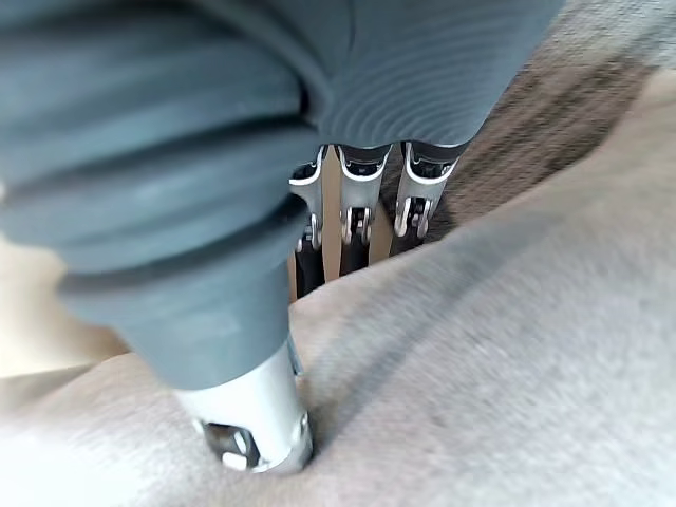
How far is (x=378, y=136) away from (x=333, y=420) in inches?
2.94

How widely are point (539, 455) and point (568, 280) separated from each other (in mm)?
48

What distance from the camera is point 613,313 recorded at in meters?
0.078

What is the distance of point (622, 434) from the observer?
2.39 inches

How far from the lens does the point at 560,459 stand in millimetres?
65

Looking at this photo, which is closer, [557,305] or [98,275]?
[98,275]

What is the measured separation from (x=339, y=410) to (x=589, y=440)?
0.177 ft

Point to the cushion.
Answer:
[474,349]

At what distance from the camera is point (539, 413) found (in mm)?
71

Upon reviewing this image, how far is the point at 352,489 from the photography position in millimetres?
77

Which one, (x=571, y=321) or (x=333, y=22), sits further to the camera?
(x=571, y=321)

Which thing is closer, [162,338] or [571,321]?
[162,338]

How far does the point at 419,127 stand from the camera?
81 millimetres

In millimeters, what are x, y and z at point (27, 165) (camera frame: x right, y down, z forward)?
(-37, -13, 39)

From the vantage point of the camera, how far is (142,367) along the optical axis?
0.106 m

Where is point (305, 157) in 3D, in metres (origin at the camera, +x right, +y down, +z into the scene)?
(-0.004, -0.020, 0.060)

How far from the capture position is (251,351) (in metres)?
0.063
